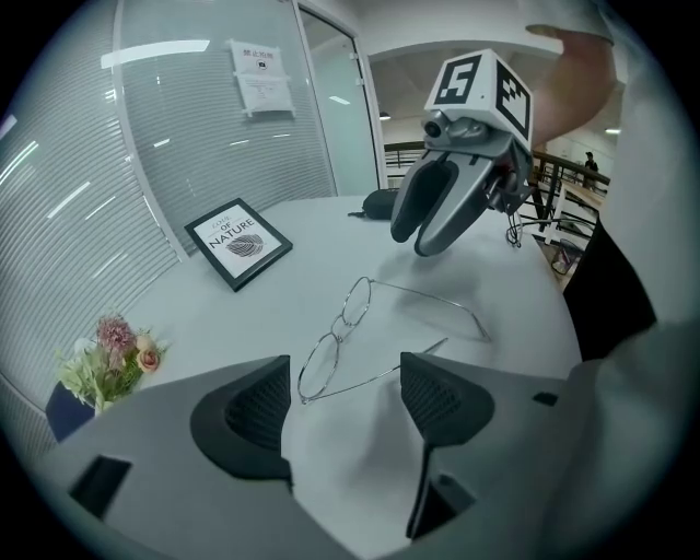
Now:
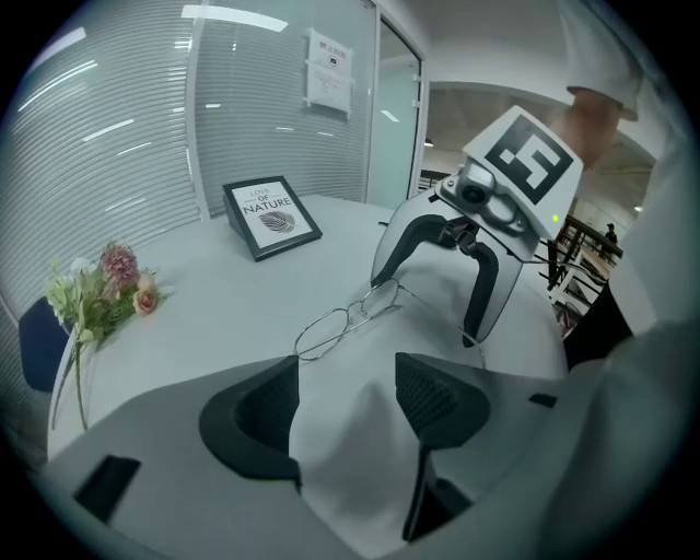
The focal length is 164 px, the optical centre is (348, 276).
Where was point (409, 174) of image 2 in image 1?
[373, 152]
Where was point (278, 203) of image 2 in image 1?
[241, 227]
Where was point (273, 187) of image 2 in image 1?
[233, 212]
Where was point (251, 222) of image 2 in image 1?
[220, 255]
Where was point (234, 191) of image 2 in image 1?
[196, 229]
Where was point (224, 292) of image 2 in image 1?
[214, 332]
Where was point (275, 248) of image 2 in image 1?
[250, 273]
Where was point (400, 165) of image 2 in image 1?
[362, 146]
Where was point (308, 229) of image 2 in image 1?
[278, 243]
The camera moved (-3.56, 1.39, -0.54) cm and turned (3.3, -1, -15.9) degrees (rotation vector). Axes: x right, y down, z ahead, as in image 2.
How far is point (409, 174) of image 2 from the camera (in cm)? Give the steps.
Match in image 1: (373, 152)
Lens distortion: too large to triangulate
Depth ≈ 176.4 cm
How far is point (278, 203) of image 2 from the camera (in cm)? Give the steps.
Match in image 1: (241, 227)
Lens distortion: too large to triangulate
Depth ≈ 33.7 cm
